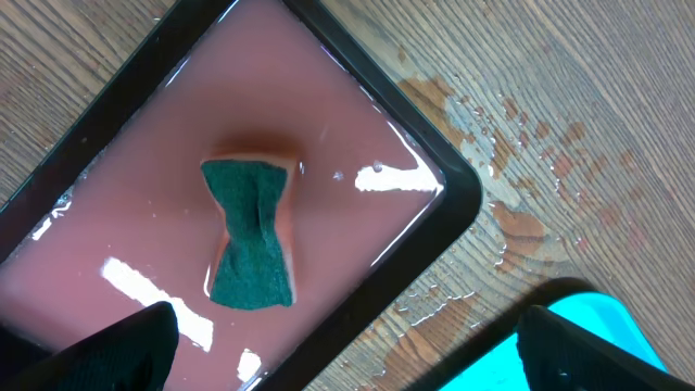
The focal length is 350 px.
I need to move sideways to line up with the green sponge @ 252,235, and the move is 0.05m to the left.
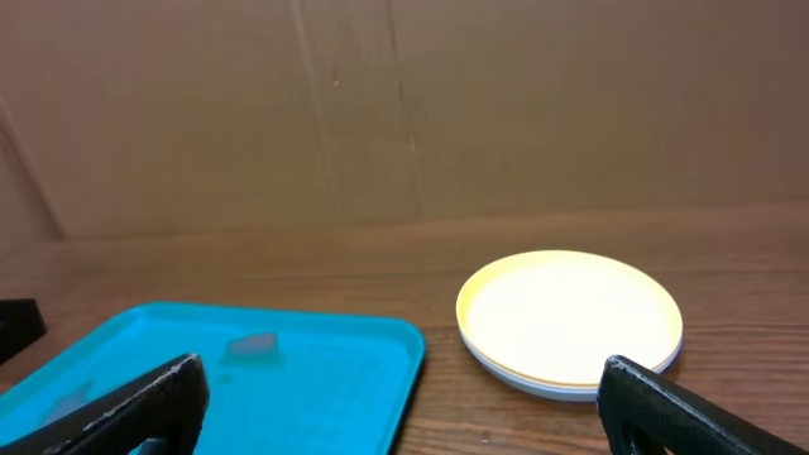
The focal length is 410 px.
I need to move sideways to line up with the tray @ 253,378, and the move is 0.14m to the left.
